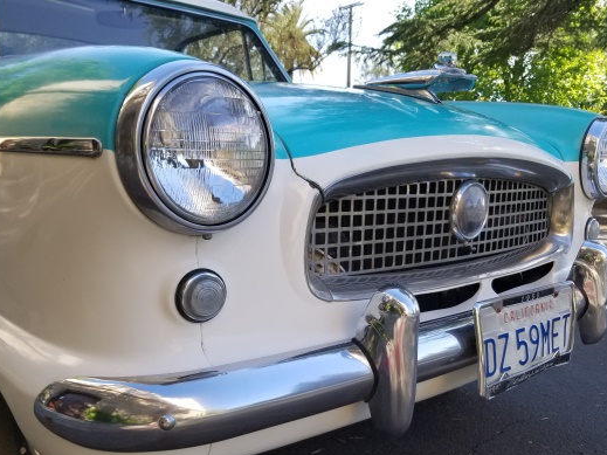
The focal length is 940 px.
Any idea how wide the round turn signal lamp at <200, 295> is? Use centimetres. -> About 6.6 cm.
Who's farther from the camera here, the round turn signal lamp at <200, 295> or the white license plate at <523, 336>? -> The white license plate.
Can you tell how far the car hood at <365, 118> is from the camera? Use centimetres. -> About 156.7 cm.
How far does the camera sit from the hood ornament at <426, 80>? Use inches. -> About 75.6 in.
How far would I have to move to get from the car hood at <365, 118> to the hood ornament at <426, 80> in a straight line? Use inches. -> About 15.9 in.
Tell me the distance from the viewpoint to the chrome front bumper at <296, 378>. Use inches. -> About 53.0 in.
